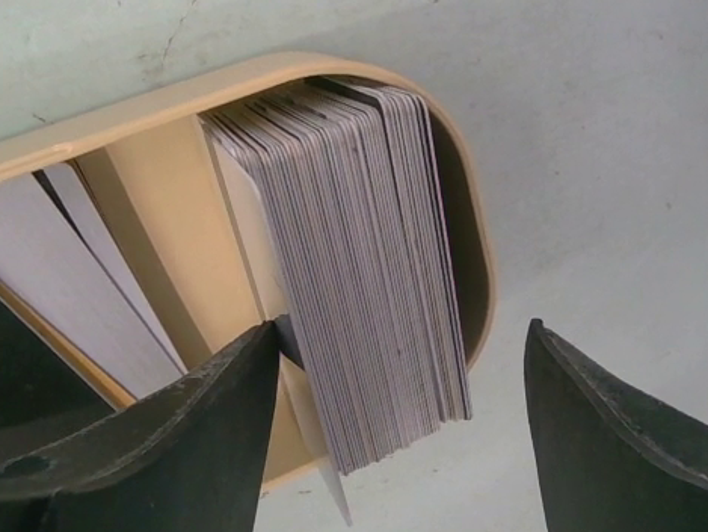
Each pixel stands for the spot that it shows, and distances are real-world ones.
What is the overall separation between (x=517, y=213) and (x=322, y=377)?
0.103m

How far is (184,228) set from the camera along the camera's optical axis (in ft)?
0.594

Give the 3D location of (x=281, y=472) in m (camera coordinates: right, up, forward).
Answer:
(-0.019, -0.055, 0.177)

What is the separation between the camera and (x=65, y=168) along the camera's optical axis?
15.6cm

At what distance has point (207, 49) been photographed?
171mm

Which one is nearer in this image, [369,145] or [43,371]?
[369,145]

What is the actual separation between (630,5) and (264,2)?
0.116m

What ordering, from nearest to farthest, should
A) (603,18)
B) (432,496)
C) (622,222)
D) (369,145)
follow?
(369,145) < (603,18) < (622,222) < (432,496)

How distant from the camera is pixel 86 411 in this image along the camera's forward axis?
0.594ft

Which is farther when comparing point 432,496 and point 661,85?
point 432,496

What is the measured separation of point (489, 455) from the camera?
0.845 feet

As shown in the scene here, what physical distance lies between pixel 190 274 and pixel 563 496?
118mm

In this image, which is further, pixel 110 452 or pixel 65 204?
pixel 65 204

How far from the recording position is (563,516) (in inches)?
4.26

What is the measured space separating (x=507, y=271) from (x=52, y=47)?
152 mm

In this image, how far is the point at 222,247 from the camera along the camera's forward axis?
0.187m

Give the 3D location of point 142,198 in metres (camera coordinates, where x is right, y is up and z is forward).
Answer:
(-0.054, 0.018, 0.174)

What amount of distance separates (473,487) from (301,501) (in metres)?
0.072

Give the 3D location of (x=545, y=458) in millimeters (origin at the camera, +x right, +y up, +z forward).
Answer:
(37, -37, 122)

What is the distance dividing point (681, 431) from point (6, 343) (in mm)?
154

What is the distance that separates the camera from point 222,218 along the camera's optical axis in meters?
0.183

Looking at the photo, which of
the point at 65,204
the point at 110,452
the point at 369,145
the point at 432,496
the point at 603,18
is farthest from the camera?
the point at 432,496

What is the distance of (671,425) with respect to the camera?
0.085 metres
